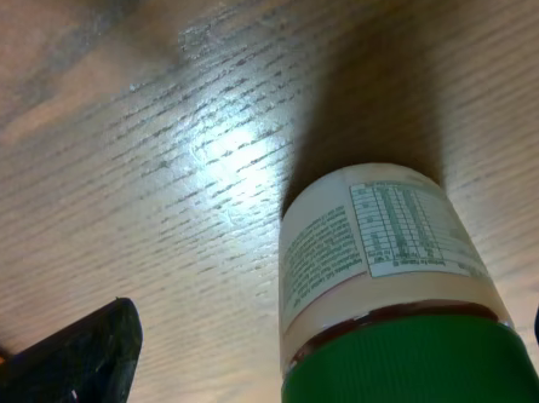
to reach the jar at pixel (399, 335) do the jaws go right? True or false?
Answer: True.
how much distance between gripper fingers and the green lid
Answer: 25 millimetres.
How far away from the viewer does the jar at pixel (399, 335) sit?
Answer: 86 millimetres.
